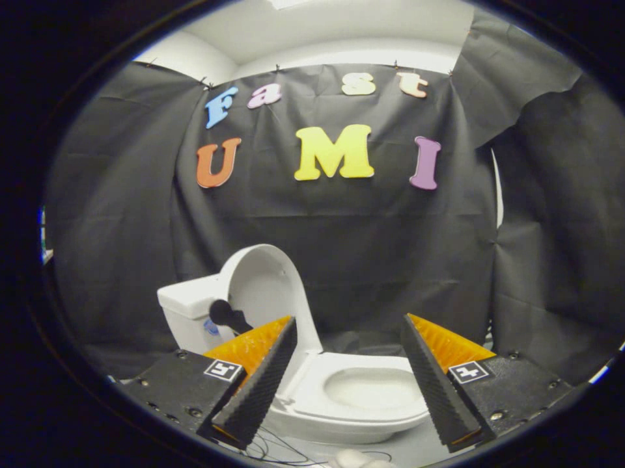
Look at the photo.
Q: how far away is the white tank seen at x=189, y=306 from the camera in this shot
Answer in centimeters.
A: 30.5
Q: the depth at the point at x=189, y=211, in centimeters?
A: 110.5
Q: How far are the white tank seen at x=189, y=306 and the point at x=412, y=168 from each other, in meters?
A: 1.035
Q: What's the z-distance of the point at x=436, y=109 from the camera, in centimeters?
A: 80.4
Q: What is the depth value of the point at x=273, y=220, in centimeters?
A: 106.7
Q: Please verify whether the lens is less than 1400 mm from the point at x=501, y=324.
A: yep
